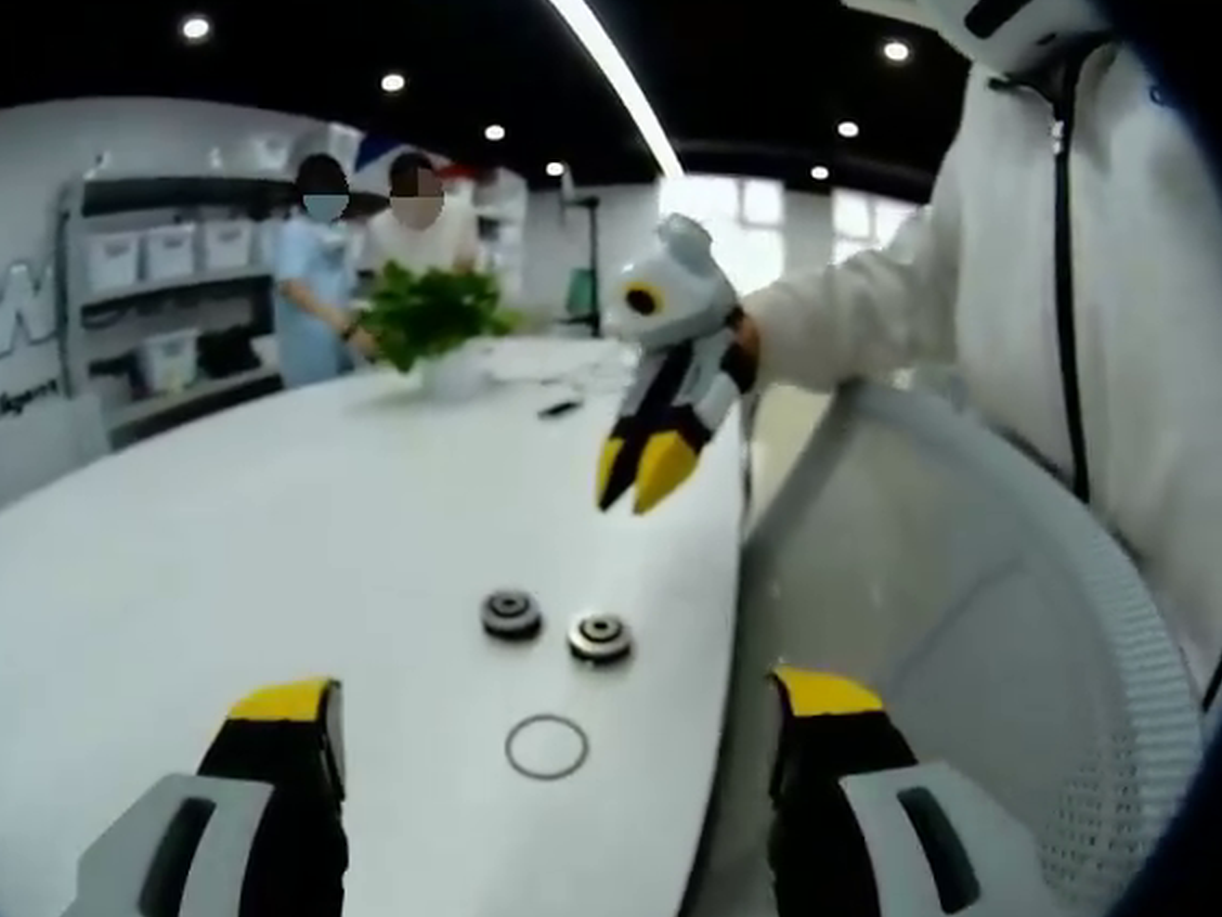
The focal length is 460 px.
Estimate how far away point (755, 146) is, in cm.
339.5
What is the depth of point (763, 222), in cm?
421.1
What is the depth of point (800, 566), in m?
0.331
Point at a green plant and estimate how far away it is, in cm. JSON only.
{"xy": [421, 315], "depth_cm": 87.9}
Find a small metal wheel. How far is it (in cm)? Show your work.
Position in the image: (508, 612)
Edges: (482, 615), (540, 615)
Span in the image = 540 - 482 = 58 px
True span ≈ 4.0 cm
Depth = focal length · true span / span in the image = 460 · 4.0 / 58 = 31.7 cm
